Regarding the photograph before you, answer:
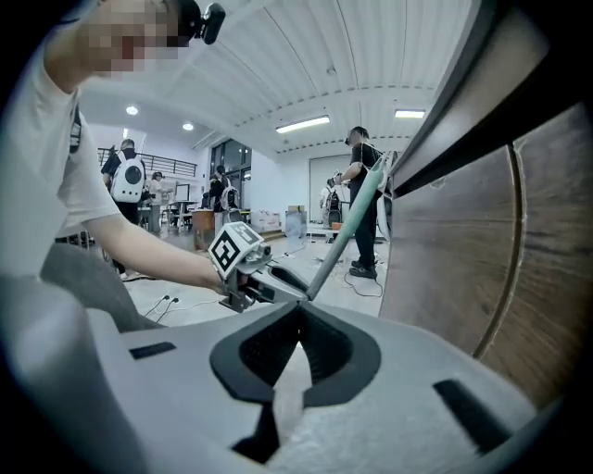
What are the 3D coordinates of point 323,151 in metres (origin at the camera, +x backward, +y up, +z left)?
(-4.151, 2.556, -0.828)

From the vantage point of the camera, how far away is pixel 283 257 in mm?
2082

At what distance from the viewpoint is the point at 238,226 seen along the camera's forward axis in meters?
0.249

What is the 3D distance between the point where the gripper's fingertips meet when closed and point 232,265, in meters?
0.144

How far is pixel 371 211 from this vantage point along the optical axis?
4.146 ft

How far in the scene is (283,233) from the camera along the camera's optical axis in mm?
4449

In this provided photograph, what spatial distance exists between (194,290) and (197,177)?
28.836 ft

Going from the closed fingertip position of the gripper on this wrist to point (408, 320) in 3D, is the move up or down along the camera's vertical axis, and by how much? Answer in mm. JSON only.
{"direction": "down", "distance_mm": 125}

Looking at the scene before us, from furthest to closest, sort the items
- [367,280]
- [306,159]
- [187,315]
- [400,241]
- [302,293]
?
[306,159] → [367,280] → [187,315] → [400,241] → [302,293]

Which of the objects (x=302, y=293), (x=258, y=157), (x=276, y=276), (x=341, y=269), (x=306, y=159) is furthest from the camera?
(x=258, y=157)

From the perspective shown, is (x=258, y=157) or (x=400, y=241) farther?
(x=258, y=157)

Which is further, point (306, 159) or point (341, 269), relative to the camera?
point (306, 159)

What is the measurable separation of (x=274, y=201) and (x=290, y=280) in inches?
198.00

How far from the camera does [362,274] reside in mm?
1337

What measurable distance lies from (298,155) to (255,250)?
16.396 ft

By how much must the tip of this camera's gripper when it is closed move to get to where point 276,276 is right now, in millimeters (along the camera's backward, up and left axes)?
(-164, -40, 37)

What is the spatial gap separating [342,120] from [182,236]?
4.319 metres

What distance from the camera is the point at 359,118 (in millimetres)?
2596

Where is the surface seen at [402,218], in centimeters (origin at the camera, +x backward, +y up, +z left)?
(-30.7, 3.1, -26.5)

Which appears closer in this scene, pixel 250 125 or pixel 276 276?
pixel 276 276

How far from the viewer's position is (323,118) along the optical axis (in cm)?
229.4

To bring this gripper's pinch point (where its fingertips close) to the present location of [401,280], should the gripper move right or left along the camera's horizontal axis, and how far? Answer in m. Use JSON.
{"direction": "right", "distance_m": 0.255}

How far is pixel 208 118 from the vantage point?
88.10 inches

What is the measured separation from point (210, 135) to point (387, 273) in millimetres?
8869

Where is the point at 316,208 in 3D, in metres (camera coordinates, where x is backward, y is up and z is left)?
(-4.599, 0.714, -0.604)

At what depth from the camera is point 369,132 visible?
124.10 inches

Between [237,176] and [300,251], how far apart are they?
5443 millimetres
